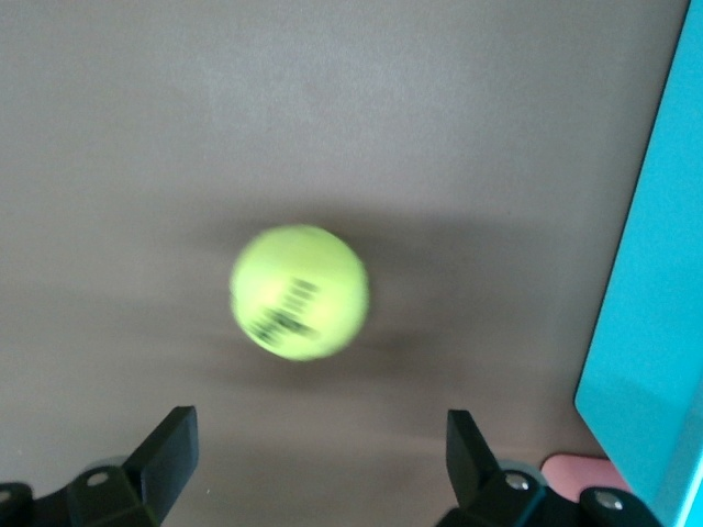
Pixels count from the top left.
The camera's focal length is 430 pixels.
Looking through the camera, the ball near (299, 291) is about 18.2 cm away.
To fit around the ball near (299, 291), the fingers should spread 6.5 cm.
